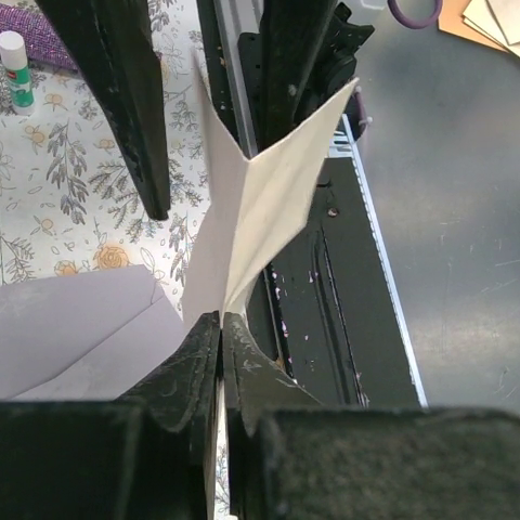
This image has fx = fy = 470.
Input: From the fingertips, how far forward (along the gripper axis) is the grey envelope near column 67, row 336? Use a full sentence.
Output: Moving straight along its axis, the tool tip reaches the level of the grey envelope near column 67, row 336 after 11.5 centimetres.
Input: Does aligning the hand with the grey envelope near column 67, row 336 involve moving right? Yes or no?
Output: no
